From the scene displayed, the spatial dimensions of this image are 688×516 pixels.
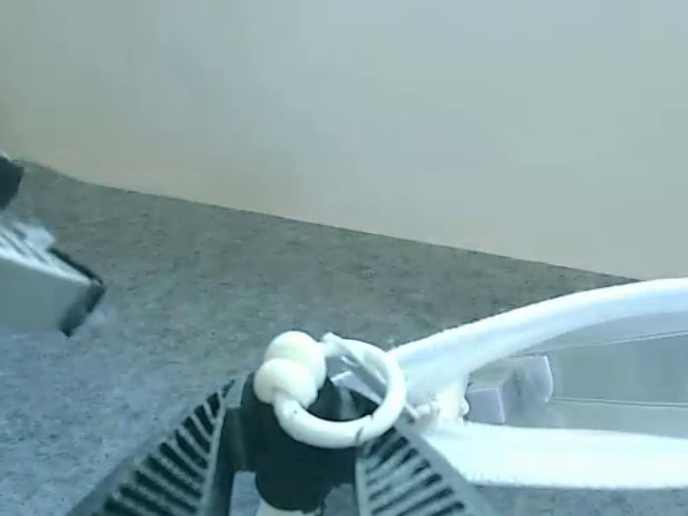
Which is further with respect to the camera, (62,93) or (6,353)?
(62,93)

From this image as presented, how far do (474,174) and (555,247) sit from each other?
0.082 metres

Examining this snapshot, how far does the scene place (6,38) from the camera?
629 mm

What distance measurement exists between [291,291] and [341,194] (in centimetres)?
12.1

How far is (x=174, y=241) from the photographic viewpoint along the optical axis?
530mm

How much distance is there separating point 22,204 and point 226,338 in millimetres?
357

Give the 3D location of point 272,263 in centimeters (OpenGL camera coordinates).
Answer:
(-5.8, -0.4, -49.0)

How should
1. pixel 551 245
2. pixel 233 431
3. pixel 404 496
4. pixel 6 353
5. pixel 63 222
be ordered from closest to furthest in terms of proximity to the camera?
1. pixel 404 496
2. pixel 233 431
3. pixel 6 353
4. pixel 551 245
5. pixel 63 222

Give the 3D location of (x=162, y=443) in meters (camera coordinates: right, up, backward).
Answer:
(-0.030, -0.031, -0.100)

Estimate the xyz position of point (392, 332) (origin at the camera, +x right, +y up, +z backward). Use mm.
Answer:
(32, -49, -397)

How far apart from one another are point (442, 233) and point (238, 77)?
0.219m

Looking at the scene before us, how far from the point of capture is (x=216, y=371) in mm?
366

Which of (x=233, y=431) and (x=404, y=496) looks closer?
(x=404, y=496)

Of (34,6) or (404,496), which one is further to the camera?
(34,6)

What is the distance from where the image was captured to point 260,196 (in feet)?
1.878

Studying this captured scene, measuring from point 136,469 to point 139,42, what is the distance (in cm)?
53.9

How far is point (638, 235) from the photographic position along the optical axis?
1.435 feet

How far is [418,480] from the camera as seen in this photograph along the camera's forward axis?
0.309 feet

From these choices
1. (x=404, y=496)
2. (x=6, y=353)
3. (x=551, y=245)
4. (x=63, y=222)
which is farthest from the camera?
(x=63, y=222)

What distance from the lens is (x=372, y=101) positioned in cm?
48.0

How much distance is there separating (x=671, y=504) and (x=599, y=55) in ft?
0.888

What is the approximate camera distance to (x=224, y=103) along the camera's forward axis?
1.786 feet

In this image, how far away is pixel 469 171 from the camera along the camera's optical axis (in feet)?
1.544
